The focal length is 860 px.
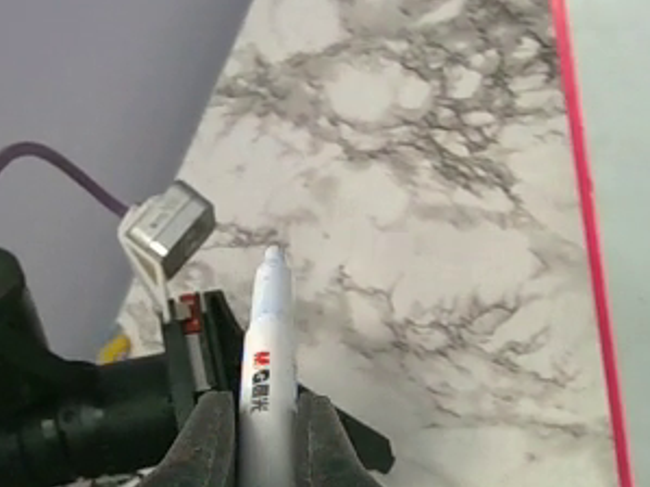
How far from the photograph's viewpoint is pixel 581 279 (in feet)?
1.496

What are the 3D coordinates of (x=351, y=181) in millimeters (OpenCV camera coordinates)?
(18, -43, 613)

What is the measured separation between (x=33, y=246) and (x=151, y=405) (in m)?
0.408

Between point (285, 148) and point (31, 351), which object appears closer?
point (31, 351)

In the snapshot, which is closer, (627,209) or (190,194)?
(627,209)

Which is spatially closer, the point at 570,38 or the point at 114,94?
the point at 570,38

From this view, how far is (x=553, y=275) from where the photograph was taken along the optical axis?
46.9 cm

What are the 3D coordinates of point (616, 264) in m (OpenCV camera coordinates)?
(0.117, 0.009, 0.345)

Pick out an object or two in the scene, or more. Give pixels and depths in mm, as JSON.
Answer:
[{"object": "white marker pen", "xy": [264, 322], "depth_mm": 159}]

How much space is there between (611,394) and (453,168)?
22.8cm

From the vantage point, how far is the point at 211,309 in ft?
1.371

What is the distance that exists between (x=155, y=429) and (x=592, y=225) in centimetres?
21.7

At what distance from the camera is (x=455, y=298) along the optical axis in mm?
509

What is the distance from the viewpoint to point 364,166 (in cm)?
60.9

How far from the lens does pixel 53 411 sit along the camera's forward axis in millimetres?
395

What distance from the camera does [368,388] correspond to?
0.529m

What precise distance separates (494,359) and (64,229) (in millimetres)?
455

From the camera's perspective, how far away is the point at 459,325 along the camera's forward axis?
50.0 cm
